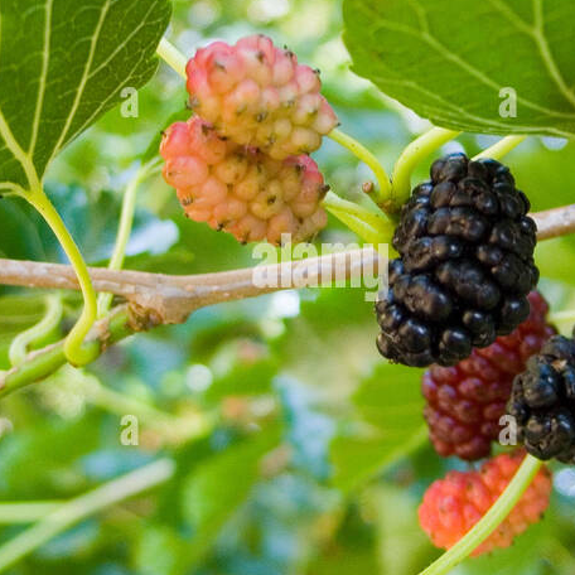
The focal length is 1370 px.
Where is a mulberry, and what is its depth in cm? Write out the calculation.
Position in the image: (458, 265)
Edge pixels: (420, 366), (494, 162)
Apparent size = √((494 - 420)² + (366 - 162)²) = 217 px
Physical size ≈ 2.2 cm
Depth = focal length × physical size / apparent size = 1370 × 2.2 / 217 = 13.9 cm
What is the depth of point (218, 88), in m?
0.128
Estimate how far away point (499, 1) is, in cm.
12.2
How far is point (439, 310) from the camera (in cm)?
13.9
